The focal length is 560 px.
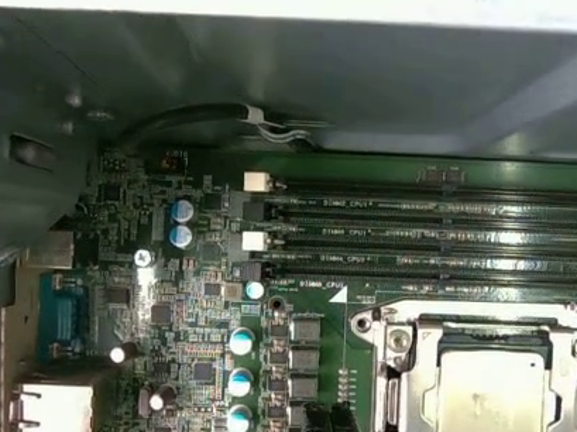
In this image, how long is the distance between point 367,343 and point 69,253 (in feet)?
0.36

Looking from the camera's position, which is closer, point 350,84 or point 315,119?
point 350,84

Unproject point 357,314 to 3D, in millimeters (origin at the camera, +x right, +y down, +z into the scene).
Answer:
(26, 37, 209)

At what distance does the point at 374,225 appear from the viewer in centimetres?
21.1

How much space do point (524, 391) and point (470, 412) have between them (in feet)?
0.07

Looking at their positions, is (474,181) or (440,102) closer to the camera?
(440,102)

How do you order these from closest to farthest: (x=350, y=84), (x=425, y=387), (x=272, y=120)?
(x=350, y=84) < (x=272, y=120) < (x=425, y=387)

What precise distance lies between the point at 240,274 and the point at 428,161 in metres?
0.08

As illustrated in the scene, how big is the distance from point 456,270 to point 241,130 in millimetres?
95

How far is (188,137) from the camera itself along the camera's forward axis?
19.8 centimetres

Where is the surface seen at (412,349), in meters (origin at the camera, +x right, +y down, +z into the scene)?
(0.046, 0.049, 0.204)

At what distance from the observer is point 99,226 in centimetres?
21.2

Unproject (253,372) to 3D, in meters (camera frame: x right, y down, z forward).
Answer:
(-0.013, 0.059, 0.210)

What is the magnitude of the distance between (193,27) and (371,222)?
4.74 inches

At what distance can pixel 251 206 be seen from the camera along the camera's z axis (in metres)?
0.19

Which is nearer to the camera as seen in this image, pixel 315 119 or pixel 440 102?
pixel 440 102

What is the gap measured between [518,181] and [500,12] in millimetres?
164

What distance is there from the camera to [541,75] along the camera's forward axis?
0.399 feet

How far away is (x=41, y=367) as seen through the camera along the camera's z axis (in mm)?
191

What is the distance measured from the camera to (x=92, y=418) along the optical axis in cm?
18.2

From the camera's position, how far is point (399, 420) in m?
0.20

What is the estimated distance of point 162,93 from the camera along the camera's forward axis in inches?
5.81

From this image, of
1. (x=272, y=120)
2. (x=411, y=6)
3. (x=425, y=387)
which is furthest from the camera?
(x=425, y=387)
